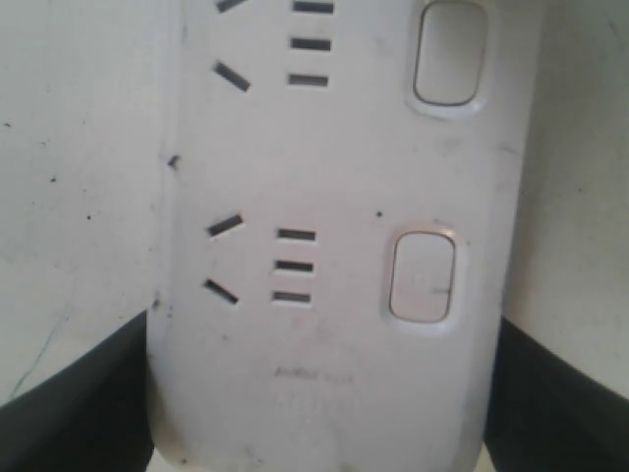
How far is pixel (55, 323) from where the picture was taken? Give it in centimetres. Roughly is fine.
That's 14 cm.
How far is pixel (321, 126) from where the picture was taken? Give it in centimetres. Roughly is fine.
That's 9 cm.
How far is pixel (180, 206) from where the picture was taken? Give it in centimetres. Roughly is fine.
That's 9 cm.
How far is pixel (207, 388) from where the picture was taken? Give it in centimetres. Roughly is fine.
That's 10 cm.
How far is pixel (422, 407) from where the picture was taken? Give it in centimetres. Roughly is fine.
That's 10 cm.
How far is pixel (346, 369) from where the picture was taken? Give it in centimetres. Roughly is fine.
That's 9 cm.
